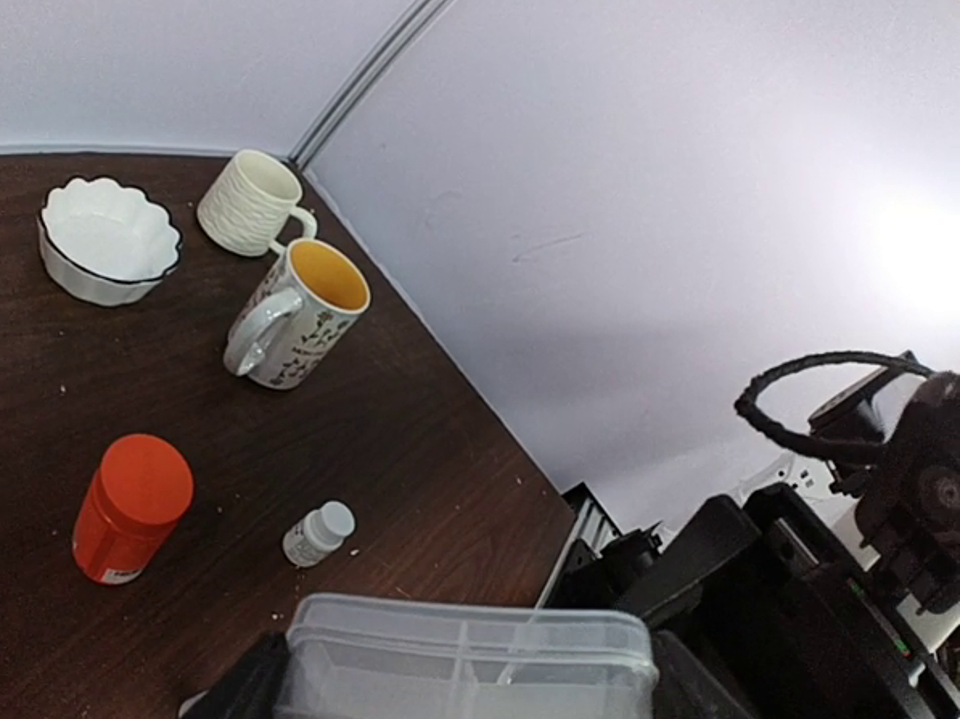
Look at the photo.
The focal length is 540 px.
**Question:** When rendering a z-buffer whose values increase with distance from the camera, which has the larger value, the small white bottle at (319, 534) or the orange bottle at (140, 491)?
a) the small white bottle
b) the orange bottle
**Answer:** a

**Question:** If a cursor that belongs on the orange bottle at (140, 491) sat on the small white bottle at (319, 534) instead, which way would it be off, right or left?
a) right
b) left
**Answer:** a

**Question:** To push the orange bottle at (140, 491) toward the small white bottle at (319, 534), which side of the orange bottle at (140, 491) does my hand go on, right or left, from the camera's view?
a) right
b) left
**Answer:** b

**Question:** If the small white bottle at (319, 534) and the orange bottle at (140, 491) were towed in a line straight toward the camera, would the orange bottle at (140, 491) be in front?
a) yes
b) no
**Answer:** a

